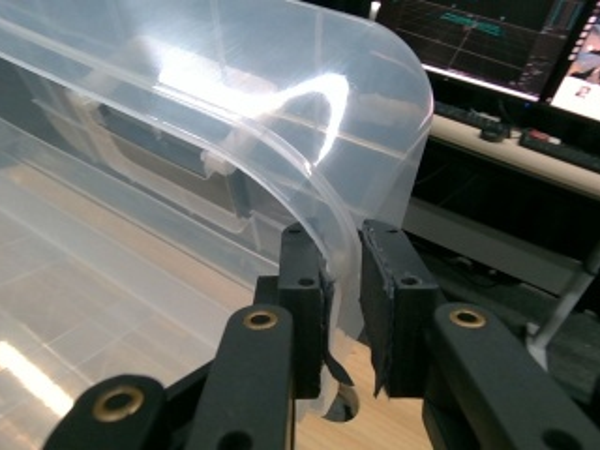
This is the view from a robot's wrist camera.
[request] If I'm looking through this camera, how far away is the surface at (467, 250)?
Options: 2.80 meters | 1.60 meters
[reply] 1.60 meters
[request] Depth to the surface at (464, 285), please.
Options: 1.85 meters | 0.91 meters
[reply] 1.85 meters
[request] what depth is the surface at (475, 177) at
Options: 3.07 meters | 1.73 meters | 0.97 meters
[reply] 1.73 meters
